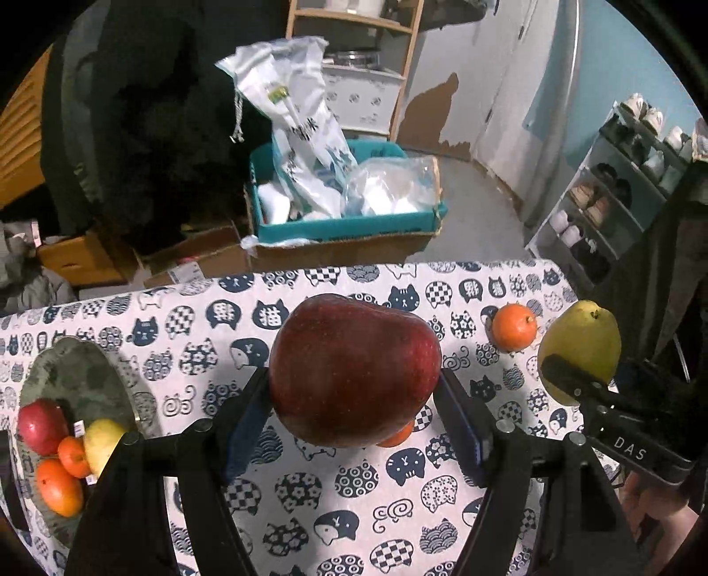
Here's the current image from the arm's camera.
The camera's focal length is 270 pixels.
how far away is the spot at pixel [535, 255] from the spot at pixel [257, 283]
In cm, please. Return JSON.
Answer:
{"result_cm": 129.0}
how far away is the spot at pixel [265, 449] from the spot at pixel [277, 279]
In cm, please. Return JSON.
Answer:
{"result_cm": 17.4}
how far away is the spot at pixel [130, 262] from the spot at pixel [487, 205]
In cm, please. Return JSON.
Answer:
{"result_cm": 162.9}
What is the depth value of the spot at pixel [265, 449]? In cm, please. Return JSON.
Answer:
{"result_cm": 20.0}
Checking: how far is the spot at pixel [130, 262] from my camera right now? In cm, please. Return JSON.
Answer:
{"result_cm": 63.2}
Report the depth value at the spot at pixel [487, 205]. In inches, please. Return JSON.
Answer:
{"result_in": 51.0}
